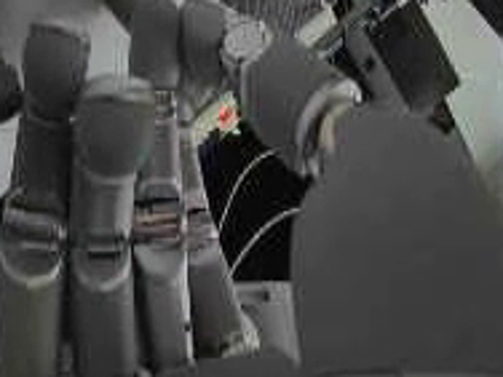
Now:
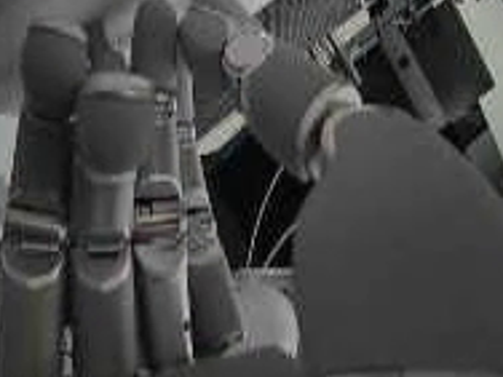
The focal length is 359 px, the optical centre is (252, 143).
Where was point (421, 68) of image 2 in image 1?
[387, 68]
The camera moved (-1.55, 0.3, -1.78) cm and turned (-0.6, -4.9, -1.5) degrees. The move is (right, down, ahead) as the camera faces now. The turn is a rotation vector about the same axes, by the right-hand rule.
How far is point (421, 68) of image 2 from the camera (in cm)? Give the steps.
Same point in image 1: (387, 68)
Lens distortion: too large to triangulate
Estimated depth: about 119.8 cm
